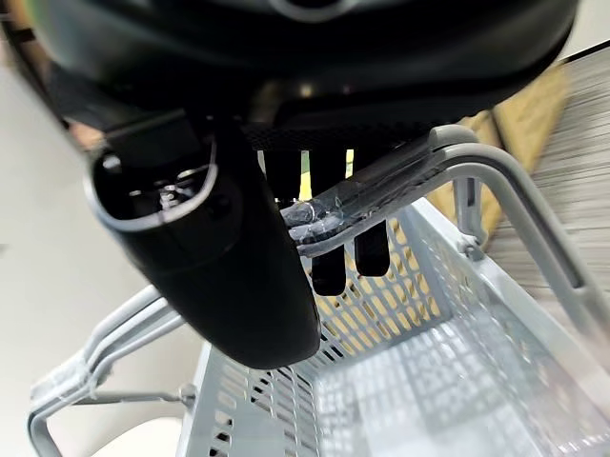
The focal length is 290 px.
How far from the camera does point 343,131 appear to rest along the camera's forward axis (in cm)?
6.5

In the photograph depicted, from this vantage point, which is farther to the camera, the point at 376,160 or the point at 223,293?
the point at 376,160

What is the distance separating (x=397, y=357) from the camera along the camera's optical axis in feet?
1.22

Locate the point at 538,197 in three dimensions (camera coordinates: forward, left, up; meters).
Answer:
(0.118, -0.096, 0.016)

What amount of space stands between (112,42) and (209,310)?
0.166 ft

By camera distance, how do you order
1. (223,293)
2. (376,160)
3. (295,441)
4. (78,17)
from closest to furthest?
(78,17) → (223,293) → (376,160) → (295,441)

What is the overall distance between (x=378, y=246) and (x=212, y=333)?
7.2 centimetres

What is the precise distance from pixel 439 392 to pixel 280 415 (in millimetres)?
194

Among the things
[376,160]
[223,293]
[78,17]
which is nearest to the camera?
[78,17]

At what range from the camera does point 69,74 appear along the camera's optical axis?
0.155 feet

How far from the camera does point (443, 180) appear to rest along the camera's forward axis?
4.05 inches

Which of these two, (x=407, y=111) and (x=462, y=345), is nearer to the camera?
(x=407, y=111)

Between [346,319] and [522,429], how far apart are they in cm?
20.0

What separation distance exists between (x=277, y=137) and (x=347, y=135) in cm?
1.7

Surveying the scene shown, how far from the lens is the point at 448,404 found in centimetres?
33.7

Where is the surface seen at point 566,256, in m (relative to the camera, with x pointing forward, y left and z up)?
(0.123, -0.113, -0.008)

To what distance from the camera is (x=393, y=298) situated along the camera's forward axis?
1.173 feet

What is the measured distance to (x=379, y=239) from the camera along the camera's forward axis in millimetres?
113

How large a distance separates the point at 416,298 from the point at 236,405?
233mm

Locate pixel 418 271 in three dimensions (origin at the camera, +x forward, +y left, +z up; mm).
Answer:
(370, -148, -44)

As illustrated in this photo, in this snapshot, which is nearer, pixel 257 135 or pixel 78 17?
pixel 78 17

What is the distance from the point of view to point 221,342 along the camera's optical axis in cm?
7.1

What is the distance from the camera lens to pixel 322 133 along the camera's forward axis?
64mm
